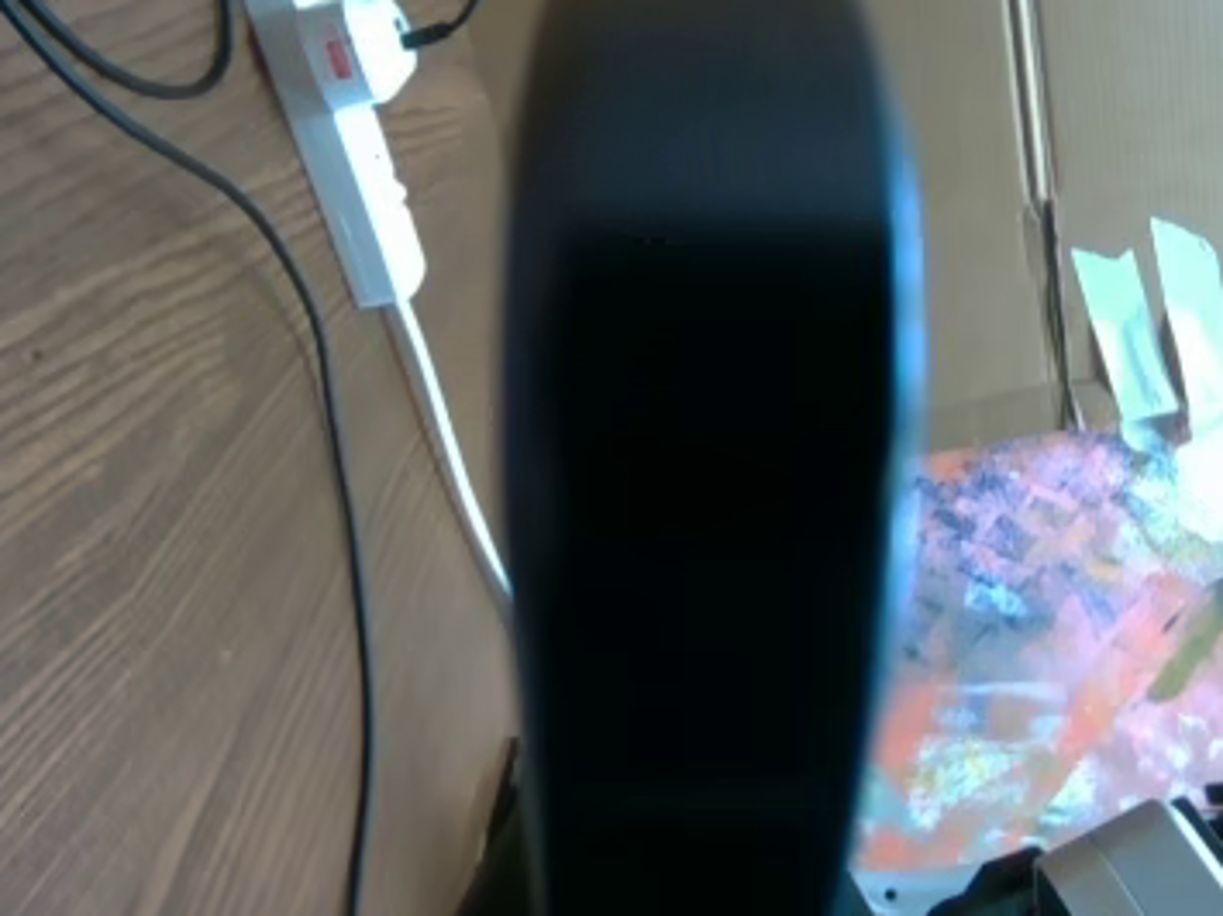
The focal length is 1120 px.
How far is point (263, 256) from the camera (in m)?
0.490
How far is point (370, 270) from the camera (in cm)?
56.9
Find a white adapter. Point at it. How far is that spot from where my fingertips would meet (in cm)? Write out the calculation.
Where the fingertips would meet: at (673, 787), depth ≈ 9.5 cm
White adapter: at (342, 63), depth ≈ 51.3 cm
Forward = object depth − fingertip depth = 51.3 − 9.5 = 41.8 cm
Right of the fingertips ≈ -15.6 cm
Down from the fingertips ≈ -18.4 cm
Distance = √(forward² + right² + down²) = √(41.8² + (-15.6)² + (-18.4)²) = 48.3 cm
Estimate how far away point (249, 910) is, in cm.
38.7
